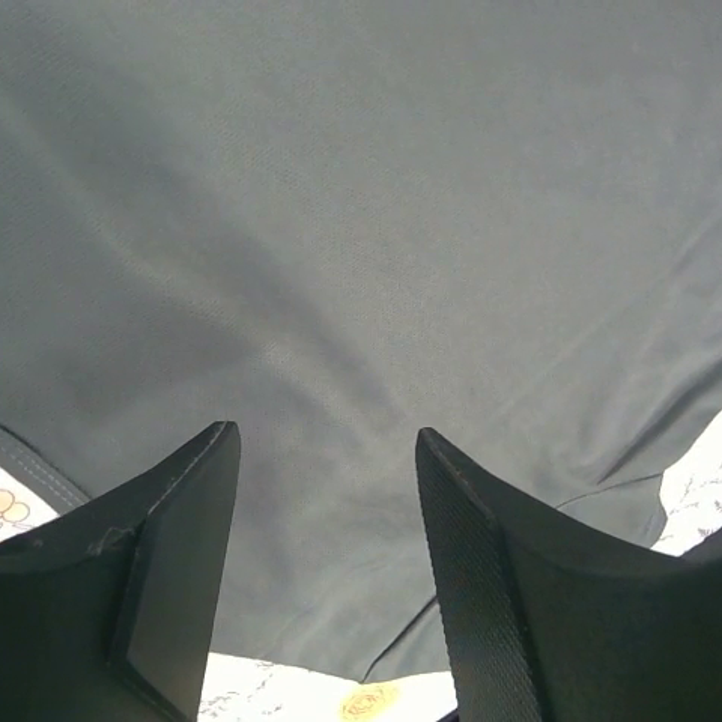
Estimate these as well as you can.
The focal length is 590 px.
Prompt: Suppose the grey cloth at (518, 226) moved straight down the image without any sideways drift. Would it end up in the left half of the frame? Answer in JSON.
Response: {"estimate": "no"}

Prompt: Which side border of the image, right or left, has more space between it and the grey cloth at (518, 226)? Answer in JSON.
Response: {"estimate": "left"}

